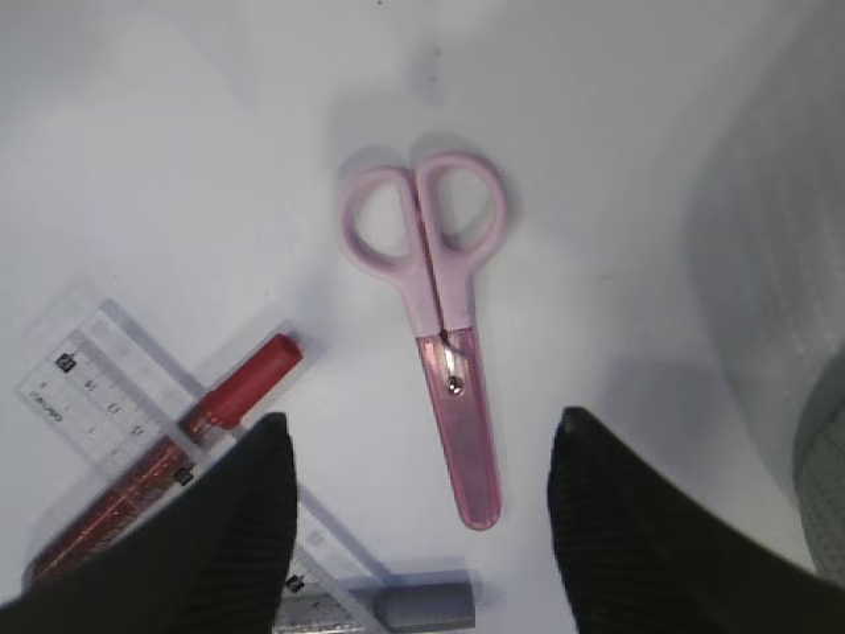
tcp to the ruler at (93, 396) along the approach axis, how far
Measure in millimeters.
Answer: The forward offset of the ruler at (93, 396) from the gripper's fingertips along the tool axis is 73 mm.
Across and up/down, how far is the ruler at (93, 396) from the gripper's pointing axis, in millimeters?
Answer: Aligning the claw with the ruler at (93, 396) in the gripper's frame takes 99 mm left and 39 mm down.
